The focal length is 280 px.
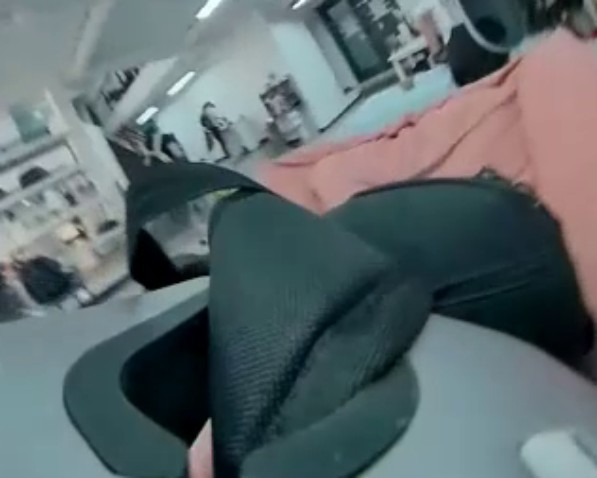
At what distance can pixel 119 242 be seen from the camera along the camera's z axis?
3602 millimetres

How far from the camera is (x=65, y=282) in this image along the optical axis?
7.319ft

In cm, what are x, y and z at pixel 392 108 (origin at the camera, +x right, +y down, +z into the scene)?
(54.4, -68.4, 145.9)

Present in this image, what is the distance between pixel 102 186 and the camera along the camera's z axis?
311.4 centimetres

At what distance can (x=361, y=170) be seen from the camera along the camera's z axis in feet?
1.618

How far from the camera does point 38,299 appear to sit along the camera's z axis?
6.696 feet

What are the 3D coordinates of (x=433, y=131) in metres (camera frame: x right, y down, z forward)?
(0.228, -0.161, 0.435)

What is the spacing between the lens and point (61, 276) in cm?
220.8

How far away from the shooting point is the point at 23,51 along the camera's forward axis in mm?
1768

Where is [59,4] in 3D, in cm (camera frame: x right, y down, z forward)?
(-229.4, -207.5, 148.4)

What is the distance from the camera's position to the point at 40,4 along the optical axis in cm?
133.2

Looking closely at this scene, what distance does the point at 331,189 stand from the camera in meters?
0.526
